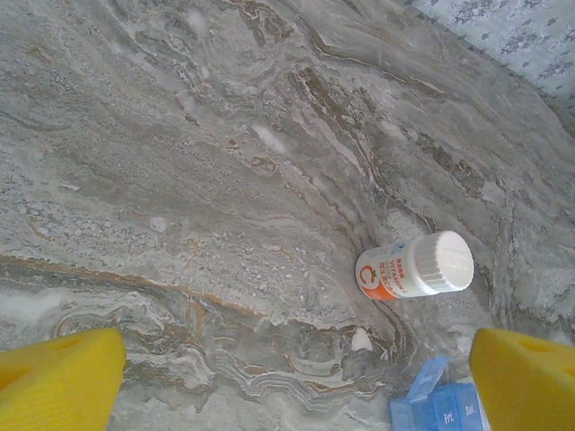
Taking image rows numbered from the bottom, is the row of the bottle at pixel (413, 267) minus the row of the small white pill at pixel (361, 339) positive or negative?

positive

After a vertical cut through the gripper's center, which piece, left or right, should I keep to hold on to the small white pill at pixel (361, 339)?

right

